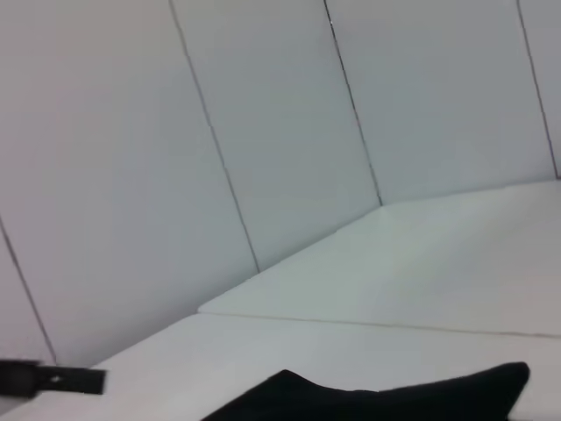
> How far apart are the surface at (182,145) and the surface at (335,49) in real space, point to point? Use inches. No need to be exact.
19 inches.
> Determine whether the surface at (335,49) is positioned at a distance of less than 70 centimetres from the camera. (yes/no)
No.
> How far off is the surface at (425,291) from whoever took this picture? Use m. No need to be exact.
0.66 metres.
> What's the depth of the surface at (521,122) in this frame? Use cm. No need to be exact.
103 centimetres.
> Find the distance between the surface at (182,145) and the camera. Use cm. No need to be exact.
99 centimetres.
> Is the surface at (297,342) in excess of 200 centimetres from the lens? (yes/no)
No.
